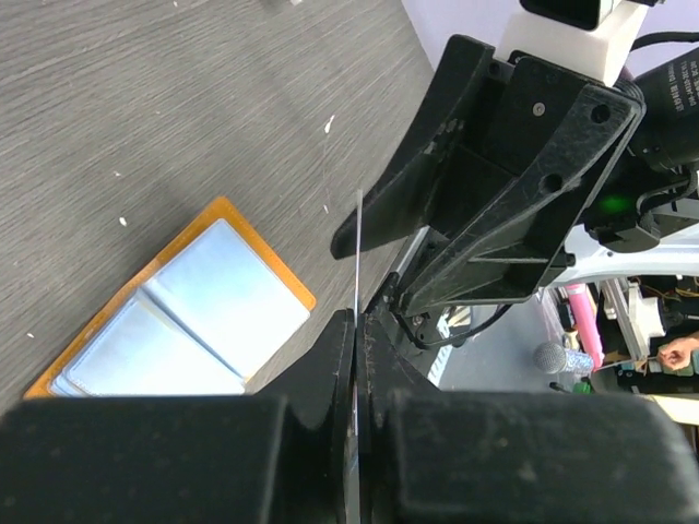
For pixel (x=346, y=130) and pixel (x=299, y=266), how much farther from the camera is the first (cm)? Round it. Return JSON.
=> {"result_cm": 9}
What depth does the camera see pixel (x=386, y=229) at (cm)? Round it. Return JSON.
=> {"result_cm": 23}
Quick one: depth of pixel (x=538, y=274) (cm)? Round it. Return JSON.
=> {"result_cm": 22}
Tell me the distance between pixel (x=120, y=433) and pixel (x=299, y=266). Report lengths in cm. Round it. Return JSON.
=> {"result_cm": 36}
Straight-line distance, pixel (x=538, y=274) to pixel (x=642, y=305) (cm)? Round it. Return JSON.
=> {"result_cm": 138}
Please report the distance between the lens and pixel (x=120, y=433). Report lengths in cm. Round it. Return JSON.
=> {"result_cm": 3}
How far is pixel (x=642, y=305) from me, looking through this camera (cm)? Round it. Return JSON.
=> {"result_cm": 136}
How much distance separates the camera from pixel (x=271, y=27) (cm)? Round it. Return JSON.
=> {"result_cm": 42}
